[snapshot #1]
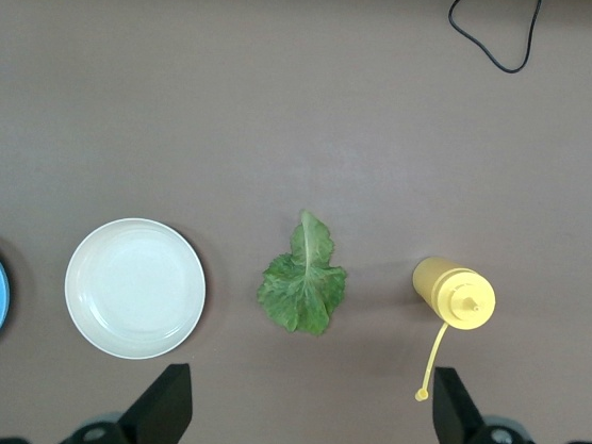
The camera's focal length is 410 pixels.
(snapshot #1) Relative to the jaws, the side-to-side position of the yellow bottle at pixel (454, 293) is 5 inches right.
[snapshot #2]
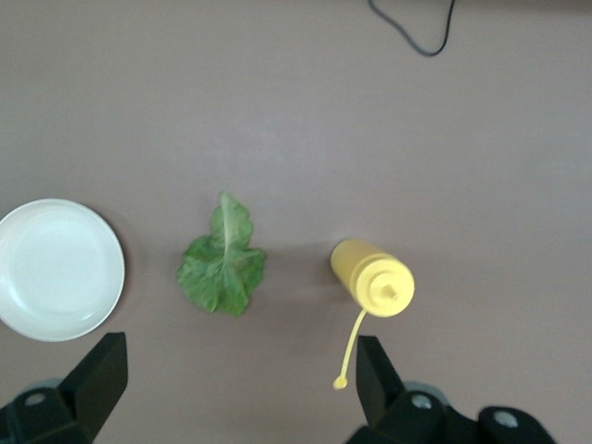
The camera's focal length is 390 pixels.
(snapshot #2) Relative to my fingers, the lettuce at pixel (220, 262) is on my left.
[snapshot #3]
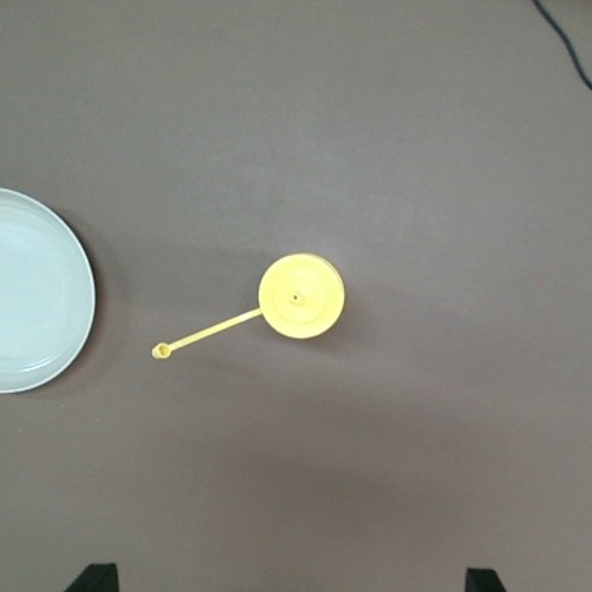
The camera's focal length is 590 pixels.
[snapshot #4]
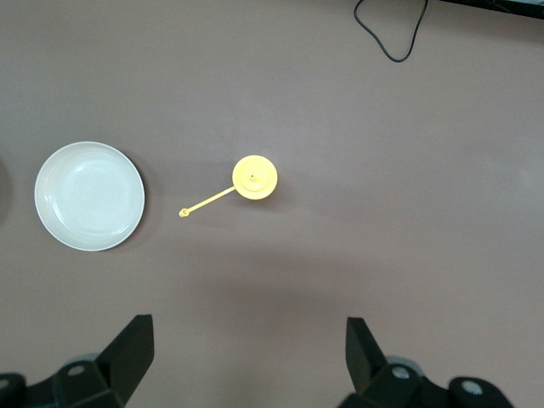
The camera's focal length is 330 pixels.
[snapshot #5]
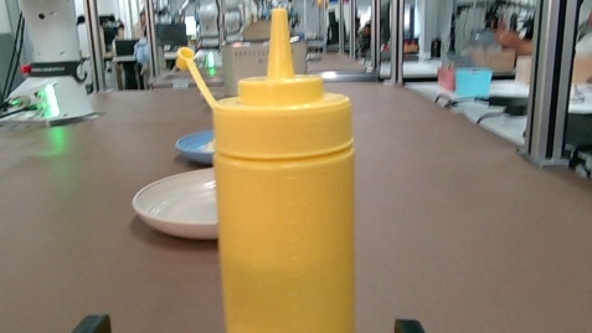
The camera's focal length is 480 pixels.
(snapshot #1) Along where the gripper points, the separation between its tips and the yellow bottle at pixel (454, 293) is 10 inches.
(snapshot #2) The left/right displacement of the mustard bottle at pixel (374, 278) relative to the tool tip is 5 inches right.
